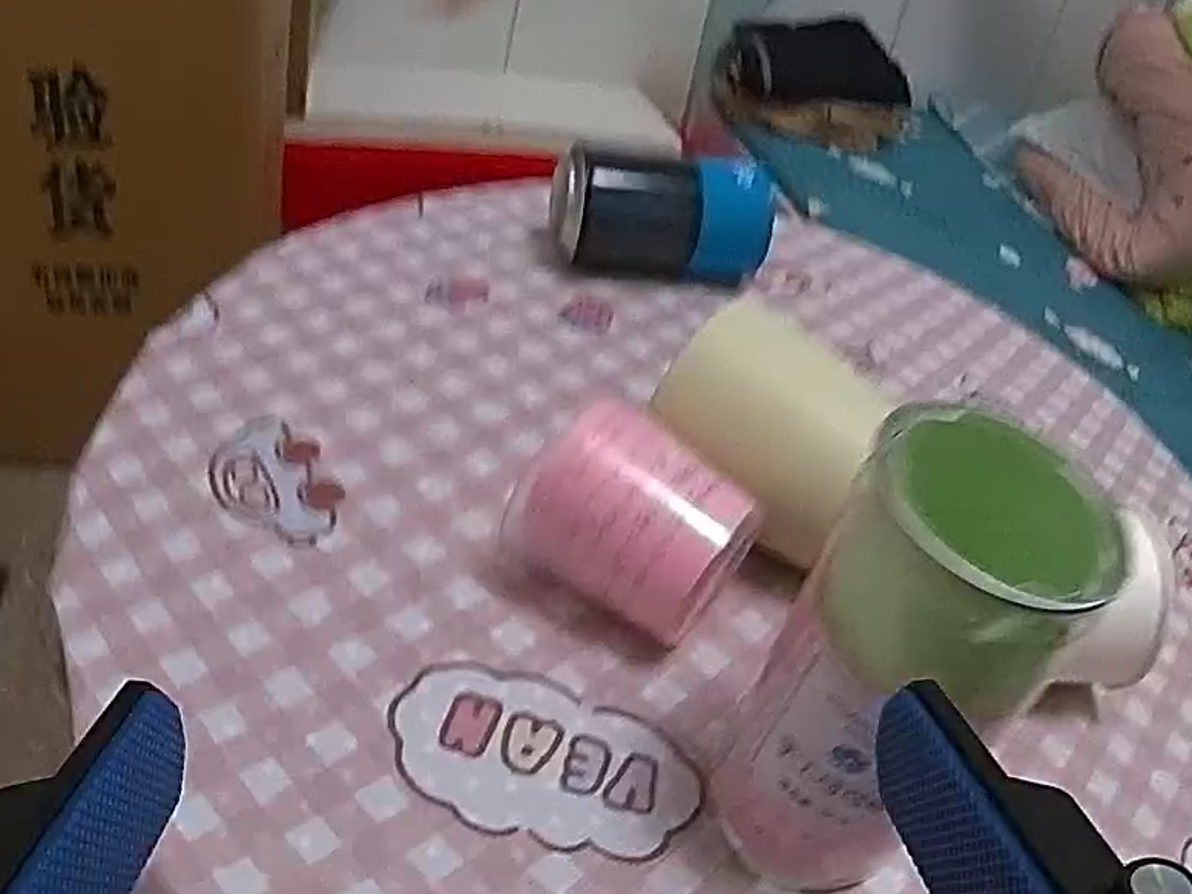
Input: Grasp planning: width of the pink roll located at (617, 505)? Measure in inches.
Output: Probably around 2.8 in.
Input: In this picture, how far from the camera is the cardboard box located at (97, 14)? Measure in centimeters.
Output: I'd estimate 87.8 cm.
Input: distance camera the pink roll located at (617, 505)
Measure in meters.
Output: 0.293 m.
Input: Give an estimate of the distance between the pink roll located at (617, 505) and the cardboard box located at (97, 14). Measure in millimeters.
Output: ~904 mm
